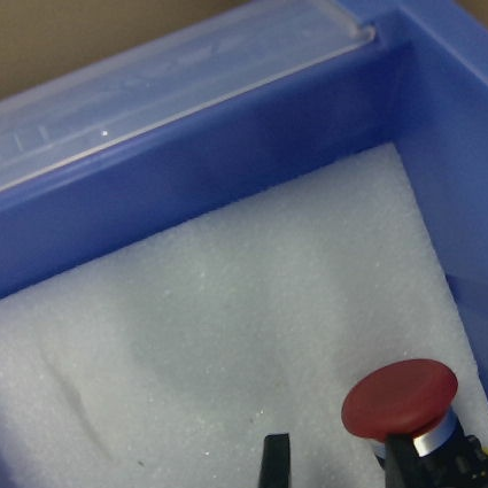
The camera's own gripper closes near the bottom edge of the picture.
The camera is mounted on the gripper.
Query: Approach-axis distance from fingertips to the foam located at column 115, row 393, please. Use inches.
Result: 0.9 inches.
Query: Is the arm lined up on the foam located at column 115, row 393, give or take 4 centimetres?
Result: No.
